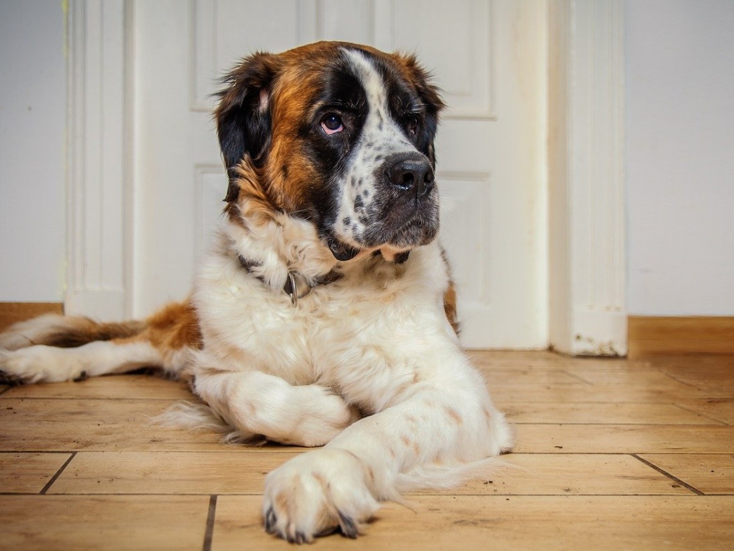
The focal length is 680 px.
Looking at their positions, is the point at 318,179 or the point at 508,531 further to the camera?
the point at 318,179

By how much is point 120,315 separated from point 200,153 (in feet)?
2.56

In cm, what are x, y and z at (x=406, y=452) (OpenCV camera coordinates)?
(7, 30, 115)

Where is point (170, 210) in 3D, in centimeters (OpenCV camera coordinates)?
(-85, -28, 297)

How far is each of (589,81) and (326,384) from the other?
6.65 feet

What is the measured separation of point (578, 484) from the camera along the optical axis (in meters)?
1.20

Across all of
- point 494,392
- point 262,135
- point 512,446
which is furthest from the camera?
point 494,392

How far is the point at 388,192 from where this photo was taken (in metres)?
1.47

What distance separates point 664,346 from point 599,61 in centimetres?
127

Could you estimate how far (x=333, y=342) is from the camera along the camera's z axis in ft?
5.01

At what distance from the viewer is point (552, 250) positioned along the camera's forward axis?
3.06 metres

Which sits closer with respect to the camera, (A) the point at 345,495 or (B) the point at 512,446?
(A) the point at 345,495

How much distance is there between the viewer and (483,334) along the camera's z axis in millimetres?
3105

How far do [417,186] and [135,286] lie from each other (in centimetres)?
188

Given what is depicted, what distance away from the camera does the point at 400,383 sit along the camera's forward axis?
4.72 ft

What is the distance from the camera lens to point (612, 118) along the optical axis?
2913 mm

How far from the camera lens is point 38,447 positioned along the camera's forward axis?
1.41m

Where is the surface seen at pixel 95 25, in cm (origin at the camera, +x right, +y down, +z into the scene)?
(-114, -105, 289)

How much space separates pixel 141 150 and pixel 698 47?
2.46 m

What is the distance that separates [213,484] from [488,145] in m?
2.29

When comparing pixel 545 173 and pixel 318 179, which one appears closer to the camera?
pixel 318 179

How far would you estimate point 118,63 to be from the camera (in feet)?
9.53

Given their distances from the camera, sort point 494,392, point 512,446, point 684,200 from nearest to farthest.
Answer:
point 512,446 → point 494,392 → point 684,200
